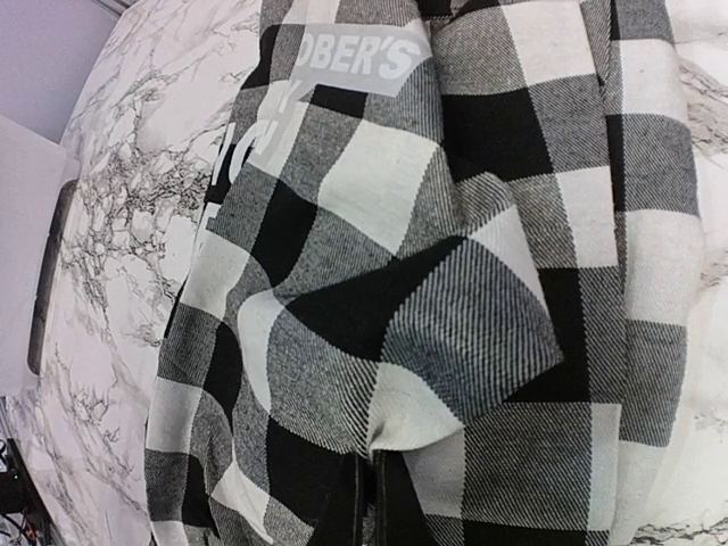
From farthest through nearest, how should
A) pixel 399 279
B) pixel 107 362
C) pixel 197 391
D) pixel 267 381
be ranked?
1. pixel 107 362
2. pixel 197 391
3. pixel 267 381
4. pixel 399 279

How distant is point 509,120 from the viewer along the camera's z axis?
0.412ft

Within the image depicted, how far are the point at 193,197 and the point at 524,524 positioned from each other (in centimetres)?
24.2

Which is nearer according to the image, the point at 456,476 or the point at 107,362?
the point at 456,476

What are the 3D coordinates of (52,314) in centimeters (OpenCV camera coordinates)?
(-33.2, 4.9, 34.1)

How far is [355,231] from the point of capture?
0.412 ft

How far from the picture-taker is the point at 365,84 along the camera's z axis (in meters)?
0.128

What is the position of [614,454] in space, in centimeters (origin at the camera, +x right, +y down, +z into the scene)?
(7.5, 5.3, 8.8)

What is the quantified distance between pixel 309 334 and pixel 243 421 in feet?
0.179

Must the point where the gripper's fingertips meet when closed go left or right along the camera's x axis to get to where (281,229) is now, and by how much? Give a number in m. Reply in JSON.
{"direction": "left", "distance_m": 0.029}

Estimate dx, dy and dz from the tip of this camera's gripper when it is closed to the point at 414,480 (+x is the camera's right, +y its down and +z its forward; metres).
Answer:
(0.017, 0.012, 0.012)

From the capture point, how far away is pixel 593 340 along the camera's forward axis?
96 millimetres

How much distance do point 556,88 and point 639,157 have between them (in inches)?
1.55

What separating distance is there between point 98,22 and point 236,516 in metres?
0.767

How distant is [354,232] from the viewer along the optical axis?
12.6cm

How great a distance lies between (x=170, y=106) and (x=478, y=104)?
0.260 metres

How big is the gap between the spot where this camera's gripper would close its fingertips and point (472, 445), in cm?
3.6

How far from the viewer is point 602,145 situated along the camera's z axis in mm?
107

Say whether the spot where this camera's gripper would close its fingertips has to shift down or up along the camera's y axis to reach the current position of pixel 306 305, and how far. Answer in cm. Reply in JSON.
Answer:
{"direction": "up", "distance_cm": 4.1}

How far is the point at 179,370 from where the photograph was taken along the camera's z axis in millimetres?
172

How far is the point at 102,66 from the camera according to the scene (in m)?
0.438

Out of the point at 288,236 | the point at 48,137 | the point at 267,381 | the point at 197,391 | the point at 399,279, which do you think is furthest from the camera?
the point at 48,137

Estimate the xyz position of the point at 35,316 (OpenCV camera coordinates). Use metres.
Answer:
(-0.396, 0.058, 0.372)

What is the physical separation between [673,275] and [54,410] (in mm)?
492

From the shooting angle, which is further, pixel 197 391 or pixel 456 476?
pixel 197 391

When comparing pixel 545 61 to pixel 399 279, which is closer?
pixel 399 279

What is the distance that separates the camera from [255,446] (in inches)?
5.05
